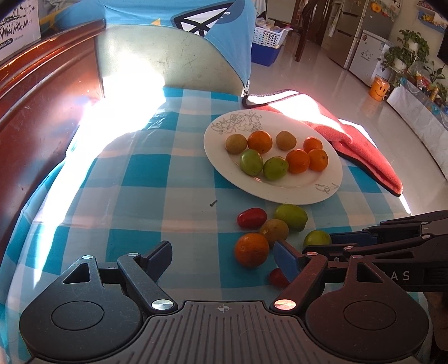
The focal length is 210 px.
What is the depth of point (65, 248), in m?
0.17
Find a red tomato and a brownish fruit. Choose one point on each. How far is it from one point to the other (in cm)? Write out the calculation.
Red tomato: pixel (251, 217), depth ≈ 20.8 cm
Brownish fruit: pixel (274, 230), depth ≈ 19.4 cm
Gap in the image plane ≈ 2.3 cm
Depth gap = 20.8 - 19.4 = 1.4 cm
Straight-line distance = √(gap in the image plane² + depth gap²) = √(2.3² + 1.4²) = 2.7 cm
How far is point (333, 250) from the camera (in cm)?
14.8
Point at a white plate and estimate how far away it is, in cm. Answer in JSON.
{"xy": [280, 193], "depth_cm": 23.5}
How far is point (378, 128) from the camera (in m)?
1.28
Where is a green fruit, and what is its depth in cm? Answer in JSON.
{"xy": [291, 216], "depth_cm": 20.7}
